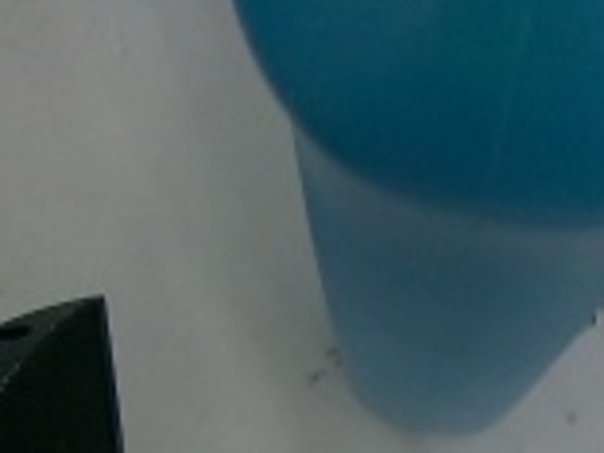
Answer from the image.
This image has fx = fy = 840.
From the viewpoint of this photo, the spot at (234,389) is 213mm away.
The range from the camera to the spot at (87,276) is 226mm.
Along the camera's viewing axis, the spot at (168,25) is 248mm out.
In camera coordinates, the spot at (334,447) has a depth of 205mm.
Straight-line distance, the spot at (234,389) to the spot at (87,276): 49mm.
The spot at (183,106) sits 239mm from the camera.
